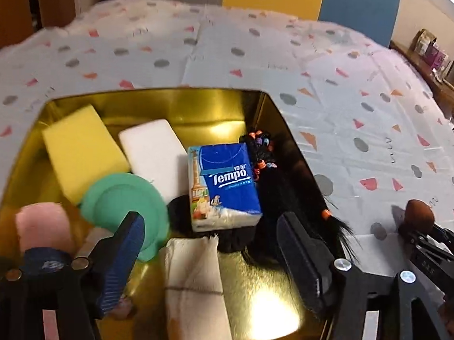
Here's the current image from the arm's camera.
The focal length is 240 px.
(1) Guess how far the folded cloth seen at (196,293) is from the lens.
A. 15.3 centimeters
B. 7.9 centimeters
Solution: A.
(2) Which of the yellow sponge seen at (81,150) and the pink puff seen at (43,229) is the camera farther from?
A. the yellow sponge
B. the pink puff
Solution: A.
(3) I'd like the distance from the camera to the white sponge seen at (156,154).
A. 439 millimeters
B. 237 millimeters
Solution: B.
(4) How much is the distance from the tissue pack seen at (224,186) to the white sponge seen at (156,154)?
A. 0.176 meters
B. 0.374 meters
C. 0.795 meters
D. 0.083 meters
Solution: D.
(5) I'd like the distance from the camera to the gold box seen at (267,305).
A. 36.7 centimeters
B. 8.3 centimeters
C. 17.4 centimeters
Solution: C.
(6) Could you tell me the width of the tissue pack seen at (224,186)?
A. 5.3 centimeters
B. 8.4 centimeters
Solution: A.
